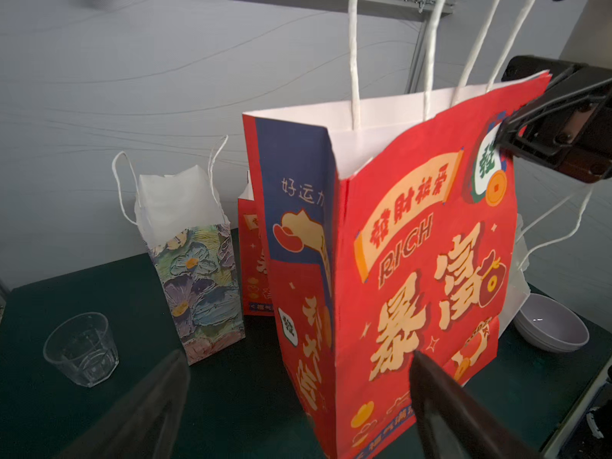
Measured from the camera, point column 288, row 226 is 6.0 inches away.
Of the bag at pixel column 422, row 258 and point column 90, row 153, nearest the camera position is the bag at pixel column 422, row 258.
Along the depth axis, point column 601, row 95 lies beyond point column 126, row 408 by 4.1 inches.
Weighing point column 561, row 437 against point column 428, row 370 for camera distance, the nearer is point column 428, row 370.
